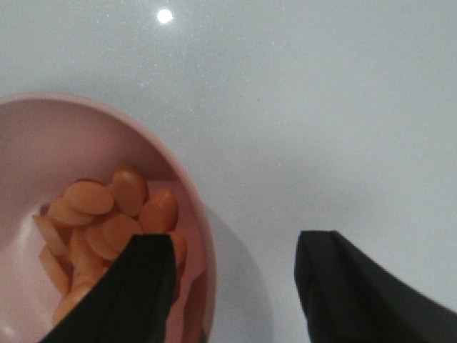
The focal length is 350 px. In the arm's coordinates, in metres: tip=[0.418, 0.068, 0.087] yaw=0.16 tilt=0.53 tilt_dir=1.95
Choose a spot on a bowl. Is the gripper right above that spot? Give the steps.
Bowl: pixel (61, 138)
Spot straight below the gripper: (250, 244)
Offset right in the image ≈ -0.080 m
Offset up in the image ≈ 0.049 m
Image right, in the arm's axes = (cos(yaw), sin(yaw)) = (cos(0.16), sin(0.16)) = (0.987, 0.159)
Image up, in the arm's axes = (-sin(yaw), cos(yaw)) = (-0.159, 0.987)
Move = offset right × image right + offset up × image up = -0.080 × (0.987, 0.159) + 0.049 × (-0.159, 0.987) = (-0.087, 0.036) m
Target = tip + move = (0.418, 0.068) + (-0.087, 0.036) = (0.331, 0.104) m
Distance to move = √((-0.087)² + 0.036²) = 0.094 m
Lined up (within 0.02 m)? 0.094 ≥ 0.02, so no
